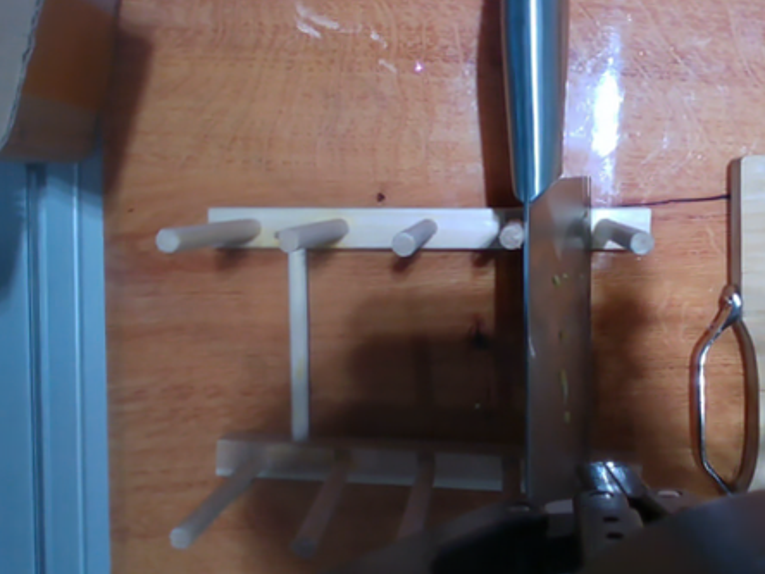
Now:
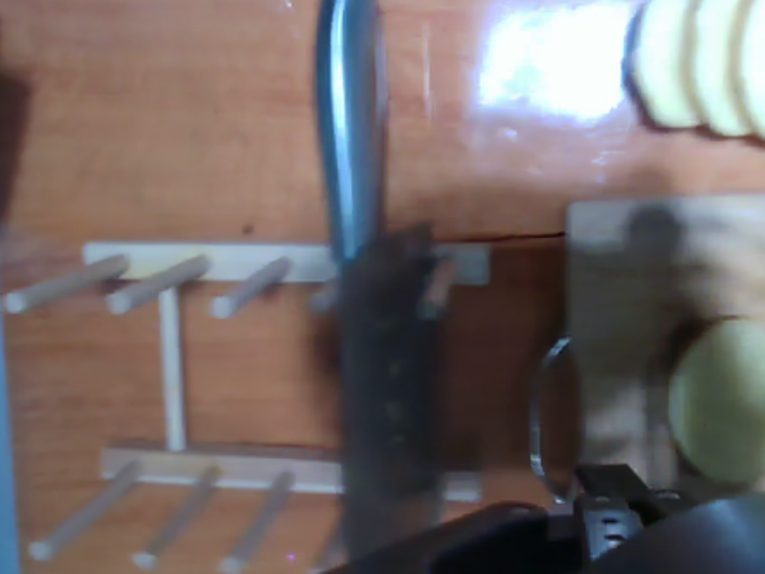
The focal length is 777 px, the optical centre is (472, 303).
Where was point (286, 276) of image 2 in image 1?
[430, 241]
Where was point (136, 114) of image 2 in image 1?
[266, 72]
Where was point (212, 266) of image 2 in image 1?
[349, 231]
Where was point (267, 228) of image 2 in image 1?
[403, 194]
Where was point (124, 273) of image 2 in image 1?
[252, 239]
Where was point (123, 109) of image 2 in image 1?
[251, 67]
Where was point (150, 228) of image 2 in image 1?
[275, 196]
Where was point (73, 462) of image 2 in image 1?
[176, 461]
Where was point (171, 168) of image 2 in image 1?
[300, 130]
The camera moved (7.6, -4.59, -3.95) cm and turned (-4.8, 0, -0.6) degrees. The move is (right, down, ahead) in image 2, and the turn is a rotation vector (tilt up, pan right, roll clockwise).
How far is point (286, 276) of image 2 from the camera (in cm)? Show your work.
Same point in image 1: (430, 241)
Lens distortion: small
Corrected for the turn = (430, 241) rotated by (4.8, 0, 0.6) degrees = (431, 174)
Disparity in x = 431 - 286 = 145 px
Pixels from centre = 431 - 472 = -41 px
Depth = (focal length * move right - pixels from centre * move ahead) / disparity = (777 * 7.6 - (-41) * (-3.95)) / 145 = (5905.2 - 161.95) / 145 = 5743.25 / 145 = 39.6 cm
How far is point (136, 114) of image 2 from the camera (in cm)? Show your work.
Same point in image 1: (266, 72)
Lens distortion: small
Corrected for the turn = (266, 72) rotated by (4.8, 0, 0.6) degrees = (263, -3)
Disparity in x = 263 - 136 = 127 px
Pixels from centre = 263 - 472 = -209 px
Depth = (focal length * move right - pixels from centre * move ahead) / disparity = (777 * 7.6 - (-209) * (-3.95)) / 127 = (5905.2 - 825.55) / 127 = 5079.65 / 127 = 40.0 cm
